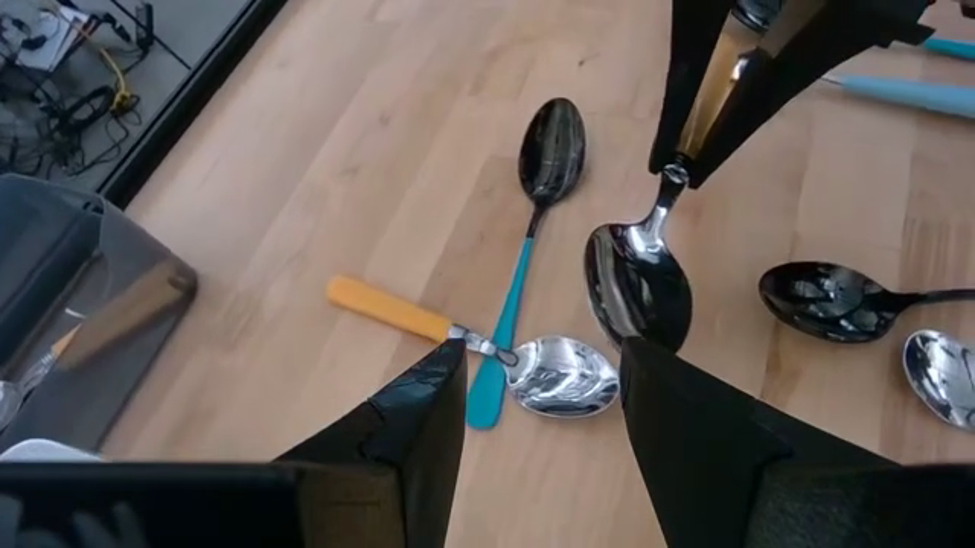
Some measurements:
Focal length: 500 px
If the photo were rotated 90 degrees clockwise, would the silver-bowled orange-handled spoon located at (556, 378) appear below or above the black-bowled spoon located at (831, 297)?
A: below B: above
B
From the camera's view, which side of the black-bowled spoon located at (831, 297), left or right, is farther from the gripper?
A: left B: right
B
